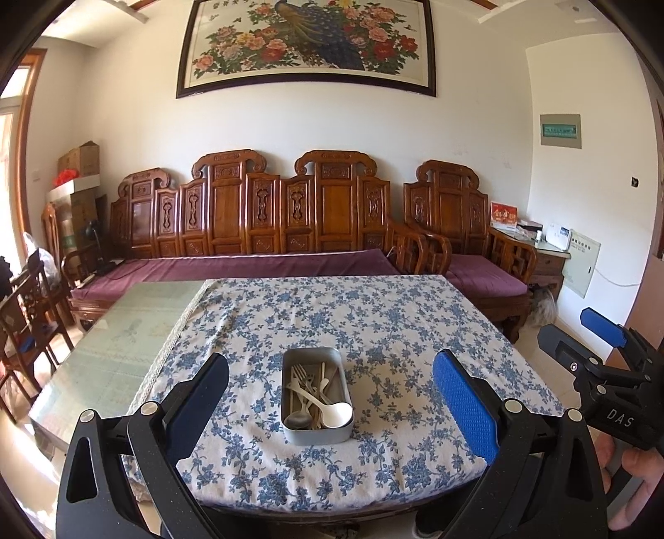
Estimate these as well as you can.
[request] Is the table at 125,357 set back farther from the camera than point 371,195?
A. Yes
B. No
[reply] B. No
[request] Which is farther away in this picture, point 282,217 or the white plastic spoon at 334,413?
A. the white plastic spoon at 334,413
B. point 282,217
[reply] B. point 282,217
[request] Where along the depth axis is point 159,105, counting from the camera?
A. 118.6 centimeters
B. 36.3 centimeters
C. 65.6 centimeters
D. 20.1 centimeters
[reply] A. 118.6 centimeters
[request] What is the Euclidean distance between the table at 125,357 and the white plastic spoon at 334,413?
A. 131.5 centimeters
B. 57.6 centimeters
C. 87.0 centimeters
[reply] B. 57.6 centimeters
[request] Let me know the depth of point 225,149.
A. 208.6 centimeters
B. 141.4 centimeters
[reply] B. 141.4 centimeters
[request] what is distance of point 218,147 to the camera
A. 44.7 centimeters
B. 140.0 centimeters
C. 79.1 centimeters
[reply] B. 140.0 centimeters
